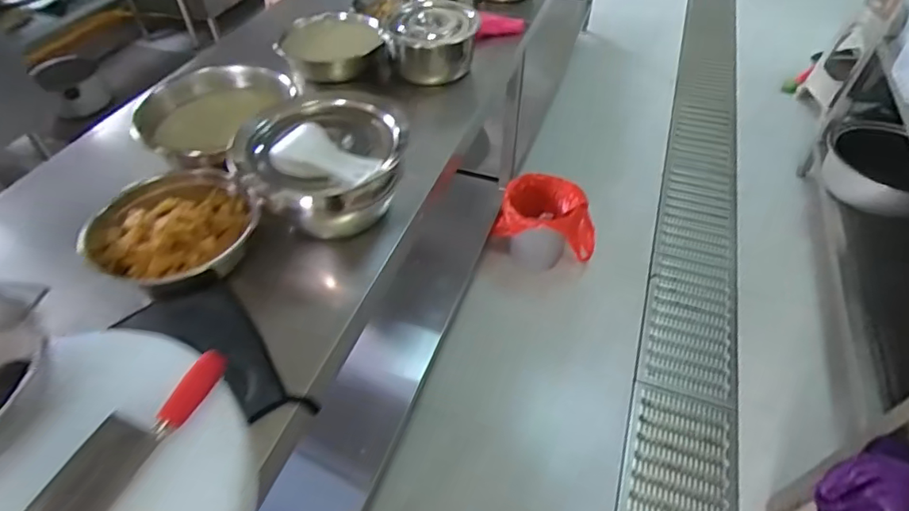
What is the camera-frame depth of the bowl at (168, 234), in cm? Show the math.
Edges: (85, 260), (259, 203)
Physical size across the line of sight ≈ 32.0 cm
Size in pixels = sqrt((259 - 85)^2 + (260 - 203)^2) = 183 px
Focal length ≈ 510 px
Distance from the camera = focal length * physical size / size in pixels = 510 * 32.0 / 183 = 89.2 cm
